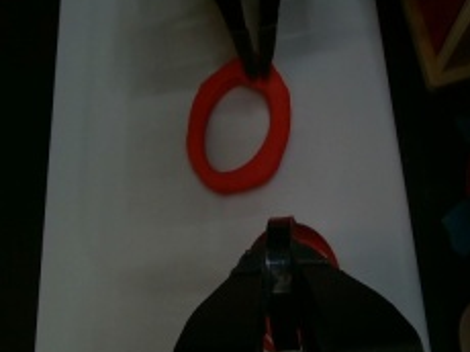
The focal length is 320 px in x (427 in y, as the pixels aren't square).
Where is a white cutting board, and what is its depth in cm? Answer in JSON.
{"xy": [133, 244], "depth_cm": 22.4}
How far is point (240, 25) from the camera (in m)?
0.202
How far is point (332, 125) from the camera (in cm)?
22.7
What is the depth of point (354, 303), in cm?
8.7
